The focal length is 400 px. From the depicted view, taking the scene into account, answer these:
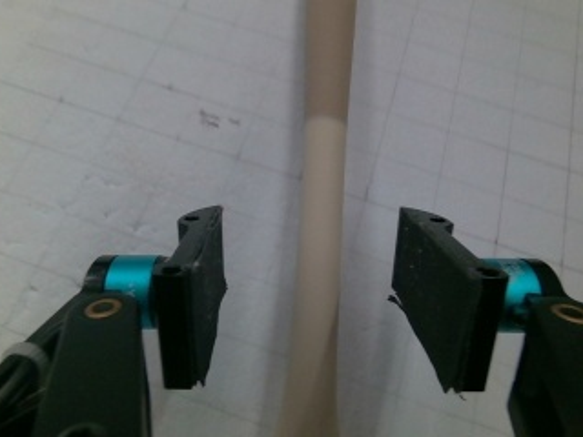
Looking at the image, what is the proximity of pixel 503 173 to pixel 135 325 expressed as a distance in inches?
5.66

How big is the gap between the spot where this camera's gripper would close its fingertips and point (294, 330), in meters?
0.030

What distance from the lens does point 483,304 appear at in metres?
0.071

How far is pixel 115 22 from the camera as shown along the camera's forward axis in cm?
15.9

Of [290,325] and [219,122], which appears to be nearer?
[290,325]

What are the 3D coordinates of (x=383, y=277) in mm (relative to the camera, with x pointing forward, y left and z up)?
(135, -31, -20)

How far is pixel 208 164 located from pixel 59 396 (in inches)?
4.08

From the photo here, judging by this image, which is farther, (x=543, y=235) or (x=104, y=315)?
(x=543, y=235)

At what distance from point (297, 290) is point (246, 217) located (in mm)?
30

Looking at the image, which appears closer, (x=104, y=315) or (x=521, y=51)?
(x=104, y=315)

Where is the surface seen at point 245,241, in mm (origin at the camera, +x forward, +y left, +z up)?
(134, 16, -8)

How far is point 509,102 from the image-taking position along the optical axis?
0.542 ft

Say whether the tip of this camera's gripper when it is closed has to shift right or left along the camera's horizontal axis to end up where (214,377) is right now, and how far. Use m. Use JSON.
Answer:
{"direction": "left", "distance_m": 0.027}

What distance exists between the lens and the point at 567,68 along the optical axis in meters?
0.175

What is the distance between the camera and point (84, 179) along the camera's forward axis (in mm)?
135

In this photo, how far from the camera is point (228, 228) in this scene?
134 millimetres

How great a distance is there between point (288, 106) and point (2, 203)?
0.107 m

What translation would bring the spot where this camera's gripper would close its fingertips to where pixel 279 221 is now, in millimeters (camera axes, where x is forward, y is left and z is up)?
(24, 8, 7)

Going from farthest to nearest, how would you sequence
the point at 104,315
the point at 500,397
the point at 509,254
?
the point at 509,254, the point at 500,397, the point at 104,315

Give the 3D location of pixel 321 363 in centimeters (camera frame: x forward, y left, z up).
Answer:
(11.9, -0.9, -4.4)

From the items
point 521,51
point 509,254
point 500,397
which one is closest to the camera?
point 500,397

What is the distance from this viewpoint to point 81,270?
4.91 inches

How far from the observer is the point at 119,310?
0.209 feet

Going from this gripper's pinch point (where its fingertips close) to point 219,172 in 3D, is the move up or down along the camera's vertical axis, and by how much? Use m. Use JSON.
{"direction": "up", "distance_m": 0.024}

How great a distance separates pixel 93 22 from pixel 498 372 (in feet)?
0.631

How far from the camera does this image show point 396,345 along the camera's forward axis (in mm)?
128

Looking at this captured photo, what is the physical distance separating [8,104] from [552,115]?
21.4 cm
